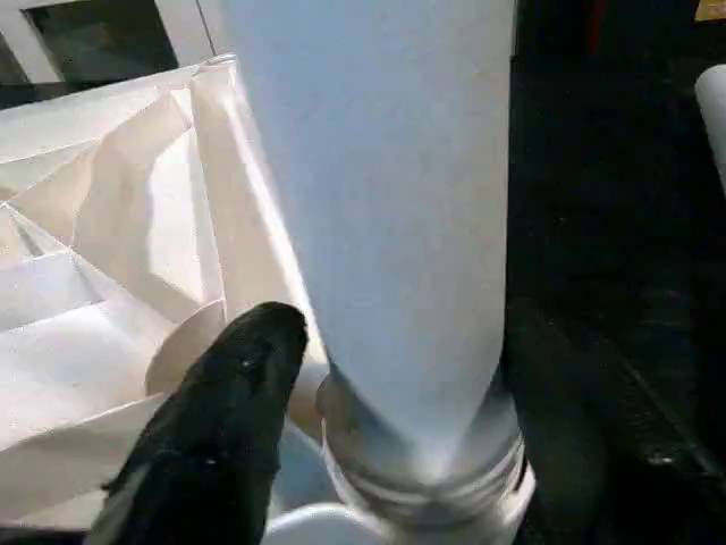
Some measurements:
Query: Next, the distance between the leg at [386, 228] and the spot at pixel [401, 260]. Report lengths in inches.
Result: 0.3in
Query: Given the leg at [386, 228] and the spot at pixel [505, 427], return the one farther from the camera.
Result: The spot at pixel [505, 427]
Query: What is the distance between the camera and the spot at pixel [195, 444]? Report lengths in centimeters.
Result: 6.2cm
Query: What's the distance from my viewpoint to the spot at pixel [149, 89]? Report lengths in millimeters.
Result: 486mm
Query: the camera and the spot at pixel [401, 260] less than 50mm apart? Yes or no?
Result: No
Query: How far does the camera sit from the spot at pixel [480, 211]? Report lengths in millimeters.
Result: 77mm
